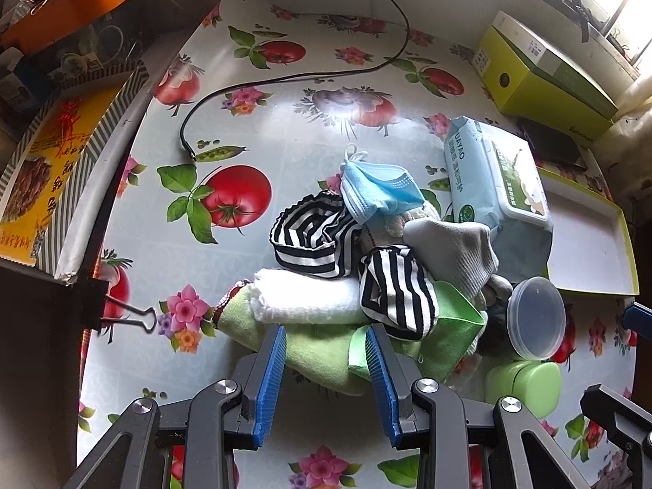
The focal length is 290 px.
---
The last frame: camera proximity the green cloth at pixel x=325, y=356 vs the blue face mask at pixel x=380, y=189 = green cloth
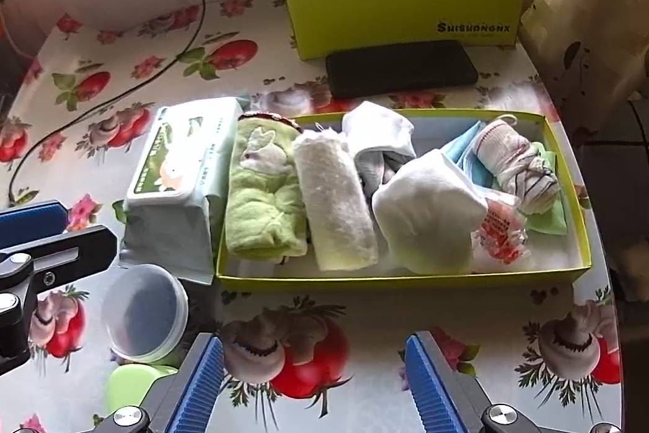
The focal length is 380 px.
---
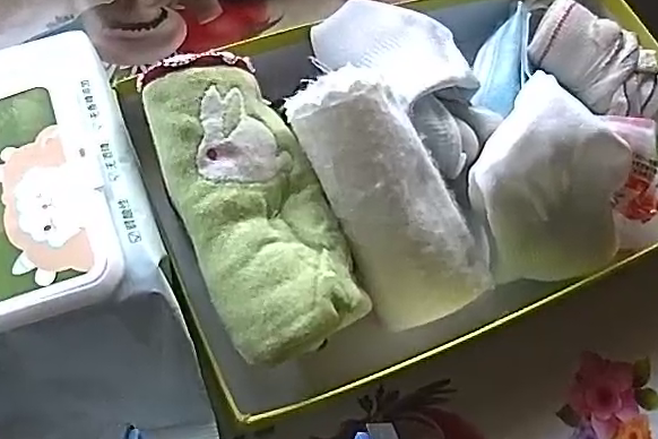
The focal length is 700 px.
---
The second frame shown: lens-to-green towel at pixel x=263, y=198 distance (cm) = 27.7
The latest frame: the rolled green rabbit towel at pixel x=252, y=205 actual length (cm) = 10.9
